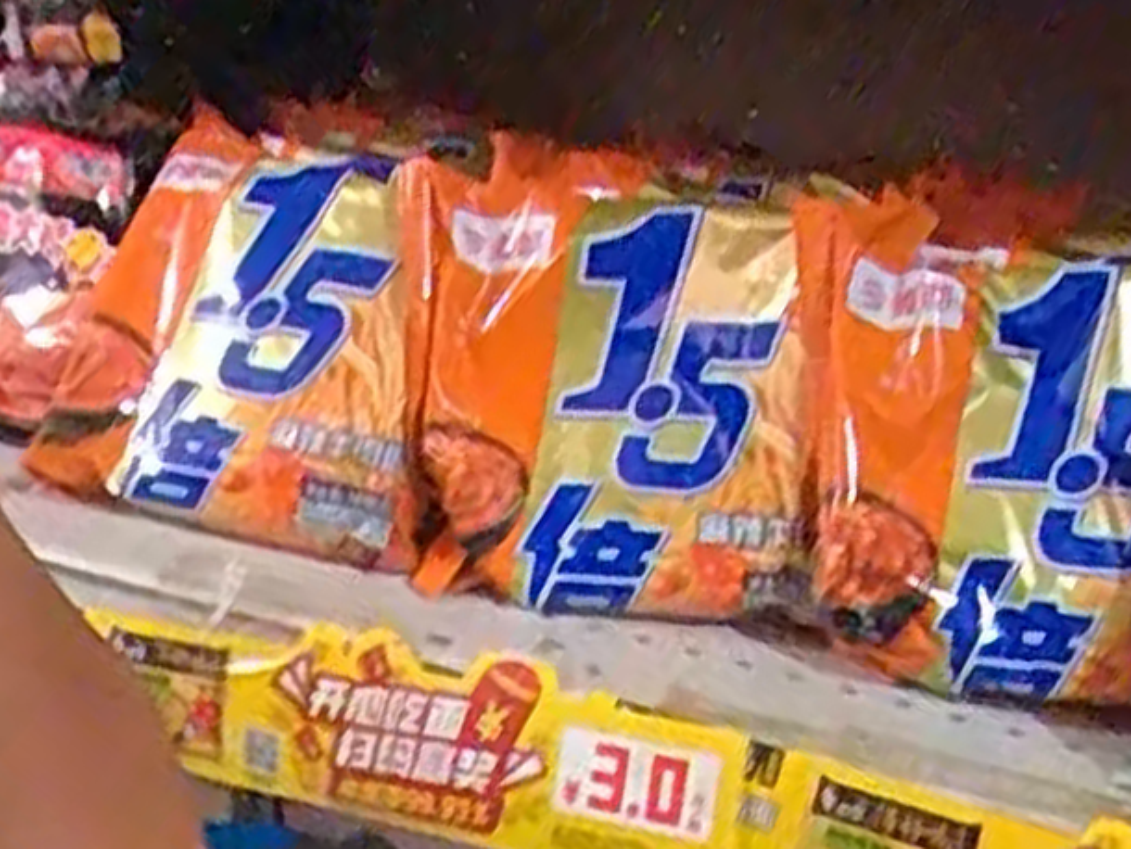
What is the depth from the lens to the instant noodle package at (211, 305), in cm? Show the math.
Edge pixels: (211, 112), (211, 529)
True size across the view ≈ 15.8 cm
Size in the image = 529 - 112 = 417 px
Focal length ≈ 1480 px
Distance = focal length × true size / size in the image = 1480 × 15.8 / 417 = 56.1 cm
